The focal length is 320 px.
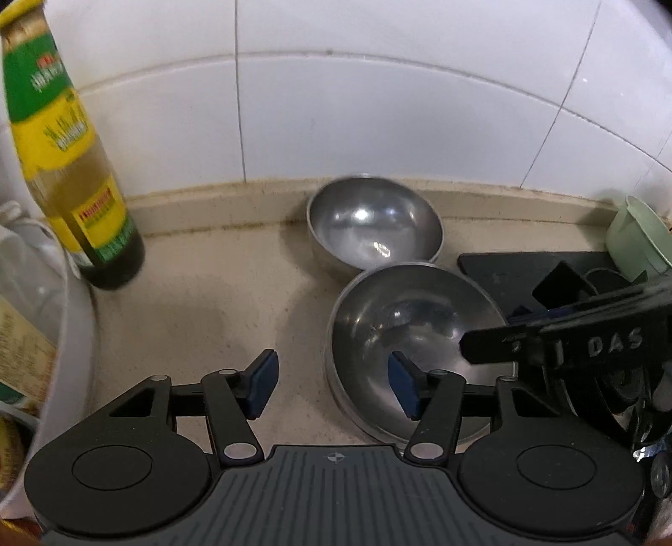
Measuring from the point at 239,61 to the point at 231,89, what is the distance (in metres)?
0.023

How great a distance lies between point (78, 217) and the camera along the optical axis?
161mm

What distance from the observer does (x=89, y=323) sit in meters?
0.183

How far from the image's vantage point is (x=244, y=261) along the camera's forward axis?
268mm

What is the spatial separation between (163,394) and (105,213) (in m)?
0.176

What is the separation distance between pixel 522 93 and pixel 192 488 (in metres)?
0.350

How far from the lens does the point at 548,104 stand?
238 millimetres

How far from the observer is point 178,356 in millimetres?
210

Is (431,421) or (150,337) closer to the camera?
(431,421)

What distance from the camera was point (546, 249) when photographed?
0.334 metres

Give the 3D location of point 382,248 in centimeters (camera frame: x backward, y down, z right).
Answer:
(-28.0, -2.2, 4.2)

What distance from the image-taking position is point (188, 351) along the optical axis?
0.702ft

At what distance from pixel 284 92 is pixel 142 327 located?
0.697ft

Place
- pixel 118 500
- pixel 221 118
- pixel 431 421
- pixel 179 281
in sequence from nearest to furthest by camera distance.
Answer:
pixel 118 500 < pixel 431 421 < pixel 221 118 < pixel 179 281

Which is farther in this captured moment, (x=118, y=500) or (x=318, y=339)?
(x=318, y=339)

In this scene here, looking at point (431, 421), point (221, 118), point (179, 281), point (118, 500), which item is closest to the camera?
point (118, 500)

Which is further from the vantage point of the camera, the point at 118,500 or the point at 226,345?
the point at 226,345

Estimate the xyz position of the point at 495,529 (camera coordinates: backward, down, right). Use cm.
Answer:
(-3.6, 4.4, 2.8)

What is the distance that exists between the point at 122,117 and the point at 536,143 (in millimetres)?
400

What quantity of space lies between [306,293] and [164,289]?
0.403ft

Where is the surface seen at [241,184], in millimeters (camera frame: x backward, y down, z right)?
(-263, -78, -83)

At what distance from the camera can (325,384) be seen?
22.4 centimetres

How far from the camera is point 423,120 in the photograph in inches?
9.69
